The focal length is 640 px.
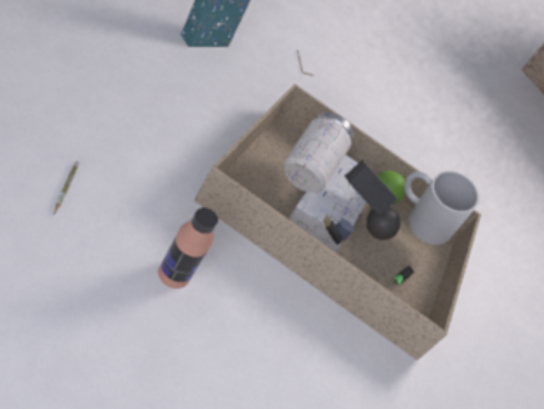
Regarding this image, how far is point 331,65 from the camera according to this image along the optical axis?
4.483 feet

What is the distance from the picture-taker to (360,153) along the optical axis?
1142 mm

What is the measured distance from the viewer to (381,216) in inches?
40.55

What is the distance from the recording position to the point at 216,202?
94.0 cm

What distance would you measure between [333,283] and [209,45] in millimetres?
545

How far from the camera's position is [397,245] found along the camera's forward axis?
1.079m

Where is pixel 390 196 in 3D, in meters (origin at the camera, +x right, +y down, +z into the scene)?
(0.184, -0.012, 0.991)

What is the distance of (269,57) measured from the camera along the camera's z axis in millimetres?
1282

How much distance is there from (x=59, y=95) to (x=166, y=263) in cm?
33.9

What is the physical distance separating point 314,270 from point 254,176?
0.198m

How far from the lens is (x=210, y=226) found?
2.535ft

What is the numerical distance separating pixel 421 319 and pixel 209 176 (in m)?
0.357

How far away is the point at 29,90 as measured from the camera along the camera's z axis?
959mm

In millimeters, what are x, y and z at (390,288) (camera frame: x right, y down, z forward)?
(185, 130, 1008)

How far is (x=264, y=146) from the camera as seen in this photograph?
1.097 metres

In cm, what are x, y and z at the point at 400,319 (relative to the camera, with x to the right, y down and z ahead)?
(18.1, 16.1, 91.2)
